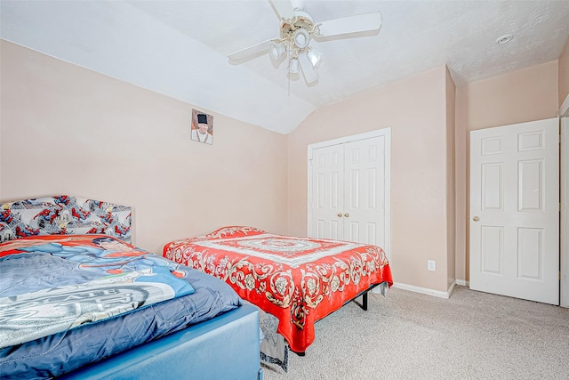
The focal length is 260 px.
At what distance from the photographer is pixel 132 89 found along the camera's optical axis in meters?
2.73

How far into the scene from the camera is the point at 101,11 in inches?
81.4

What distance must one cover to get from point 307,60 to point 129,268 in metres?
2.39

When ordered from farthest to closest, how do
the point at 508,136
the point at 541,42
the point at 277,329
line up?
1. the point at 508,136
2. the point at 541,42
3. the point at 277,329

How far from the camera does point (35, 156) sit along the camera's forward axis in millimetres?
2139

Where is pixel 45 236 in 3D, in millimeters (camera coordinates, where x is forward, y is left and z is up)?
(2021, 1877, -364)

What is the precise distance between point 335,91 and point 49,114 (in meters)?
3.18

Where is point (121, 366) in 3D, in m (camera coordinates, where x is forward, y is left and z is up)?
(0.81, 0.52, -0.56)

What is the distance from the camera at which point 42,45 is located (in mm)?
2156

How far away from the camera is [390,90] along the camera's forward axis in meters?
3.39

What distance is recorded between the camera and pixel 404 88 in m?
3.26

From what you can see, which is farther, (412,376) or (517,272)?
(517,272)

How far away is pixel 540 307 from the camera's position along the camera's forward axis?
260 centimetres

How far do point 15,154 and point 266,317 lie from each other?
2340 mm

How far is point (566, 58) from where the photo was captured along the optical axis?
252cm

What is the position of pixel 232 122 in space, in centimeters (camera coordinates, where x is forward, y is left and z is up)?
(371, 75, 97)

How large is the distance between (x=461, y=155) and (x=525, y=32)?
1.42 metres

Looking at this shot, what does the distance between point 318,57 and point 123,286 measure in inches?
82.5

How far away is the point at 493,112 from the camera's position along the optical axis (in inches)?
125

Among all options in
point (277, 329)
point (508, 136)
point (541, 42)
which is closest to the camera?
point (277, 329)

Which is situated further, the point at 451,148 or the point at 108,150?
the point at 451,148

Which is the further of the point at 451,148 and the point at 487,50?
the point at 451,148

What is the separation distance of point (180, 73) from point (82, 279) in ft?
7.83
